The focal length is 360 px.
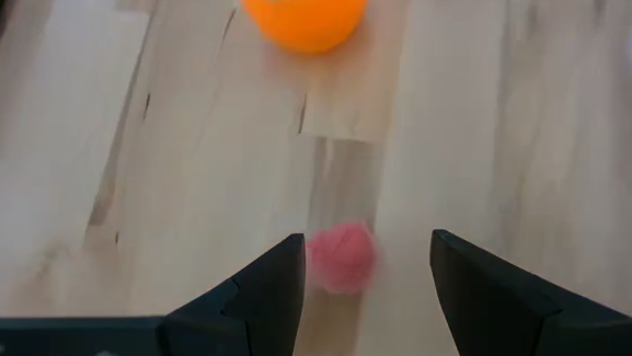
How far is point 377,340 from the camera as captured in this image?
0.437ft

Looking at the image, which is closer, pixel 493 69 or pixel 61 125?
pixel 493 69

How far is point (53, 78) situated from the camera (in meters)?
0.195

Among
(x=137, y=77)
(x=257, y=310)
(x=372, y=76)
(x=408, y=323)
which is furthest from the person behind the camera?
(x=137, y=77)

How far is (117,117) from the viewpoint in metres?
0.181

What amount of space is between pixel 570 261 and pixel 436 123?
2.88 inches

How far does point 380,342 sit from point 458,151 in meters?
0.082

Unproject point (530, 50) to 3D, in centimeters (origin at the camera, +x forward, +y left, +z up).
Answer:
(14.8, -9.2, 5.5)

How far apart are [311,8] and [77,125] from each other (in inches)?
5.30

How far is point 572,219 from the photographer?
0.425ft

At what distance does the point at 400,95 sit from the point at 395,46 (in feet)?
0.080

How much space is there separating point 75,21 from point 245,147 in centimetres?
12.9

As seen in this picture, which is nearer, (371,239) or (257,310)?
(257,310)

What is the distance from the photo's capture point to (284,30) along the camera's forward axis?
141 millimetres

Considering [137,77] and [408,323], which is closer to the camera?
[408,323]

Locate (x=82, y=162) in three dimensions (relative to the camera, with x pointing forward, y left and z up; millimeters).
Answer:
(178, 114, 7)

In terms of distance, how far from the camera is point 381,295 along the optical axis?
13.7 centimetres

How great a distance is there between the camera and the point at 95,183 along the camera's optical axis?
0.571ft

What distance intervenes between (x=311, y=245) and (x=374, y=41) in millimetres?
97

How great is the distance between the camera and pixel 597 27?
0.475ft

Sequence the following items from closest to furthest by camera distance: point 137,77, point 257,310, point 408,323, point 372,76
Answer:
point 257,310 < point 408,323 < point 372,76 < point 137,77

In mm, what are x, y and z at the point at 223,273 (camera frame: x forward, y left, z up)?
(151, 39, -40)

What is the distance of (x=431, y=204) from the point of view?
0.464 ft
